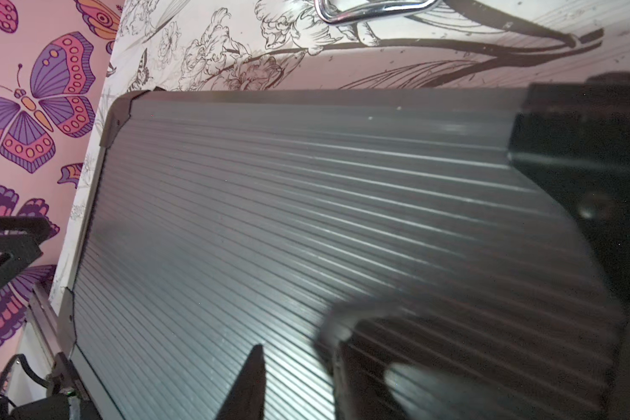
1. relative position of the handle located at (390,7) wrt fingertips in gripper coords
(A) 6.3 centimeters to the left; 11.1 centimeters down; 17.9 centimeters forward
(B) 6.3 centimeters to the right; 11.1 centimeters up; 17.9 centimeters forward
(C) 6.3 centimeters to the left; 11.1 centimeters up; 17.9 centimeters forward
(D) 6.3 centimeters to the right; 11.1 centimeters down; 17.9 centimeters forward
B
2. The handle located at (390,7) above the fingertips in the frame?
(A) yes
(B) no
A
